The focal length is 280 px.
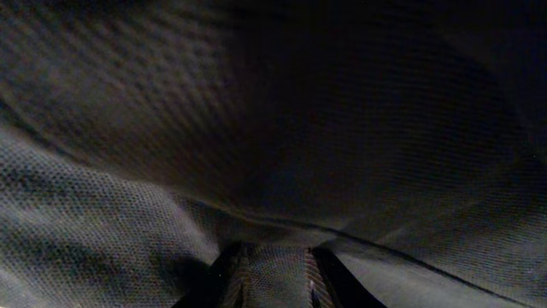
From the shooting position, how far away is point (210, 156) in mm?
73

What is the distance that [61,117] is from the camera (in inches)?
2.44

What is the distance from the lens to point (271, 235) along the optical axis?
92 mm

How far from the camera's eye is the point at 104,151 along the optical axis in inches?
2.67

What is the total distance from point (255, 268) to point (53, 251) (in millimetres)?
62

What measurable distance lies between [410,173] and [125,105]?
80 mm

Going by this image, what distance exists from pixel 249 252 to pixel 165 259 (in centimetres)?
2.8

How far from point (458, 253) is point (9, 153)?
0.476 ft

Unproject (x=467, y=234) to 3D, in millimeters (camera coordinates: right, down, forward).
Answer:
(72, 30, 103)

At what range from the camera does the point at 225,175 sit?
0.250ft

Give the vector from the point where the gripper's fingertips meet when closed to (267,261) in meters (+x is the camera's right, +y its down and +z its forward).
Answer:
(-0.002, 0.005, 0.005)

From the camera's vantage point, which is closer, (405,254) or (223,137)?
(223,137)

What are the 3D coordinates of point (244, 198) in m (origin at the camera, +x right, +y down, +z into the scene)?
(-0.009, 0.013, 0.082)

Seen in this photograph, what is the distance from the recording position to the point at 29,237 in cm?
6.9

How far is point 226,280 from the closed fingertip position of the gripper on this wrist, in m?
0.028

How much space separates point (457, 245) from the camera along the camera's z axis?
106mm

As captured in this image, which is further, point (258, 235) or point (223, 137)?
point (258, 235)

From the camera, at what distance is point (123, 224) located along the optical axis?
0.076 metres

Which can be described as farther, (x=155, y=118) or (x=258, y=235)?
(x=258, y=235)

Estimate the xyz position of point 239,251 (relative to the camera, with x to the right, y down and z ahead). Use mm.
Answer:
(-11, 30, 86)

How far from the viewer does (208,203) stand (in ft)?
0.265

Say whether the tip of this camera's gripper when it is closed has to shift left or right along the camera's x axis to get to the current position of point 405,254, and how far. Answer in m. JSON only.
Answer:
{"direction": "right", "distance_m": 0.052}

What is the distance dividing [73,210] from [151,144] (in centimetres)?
2.7
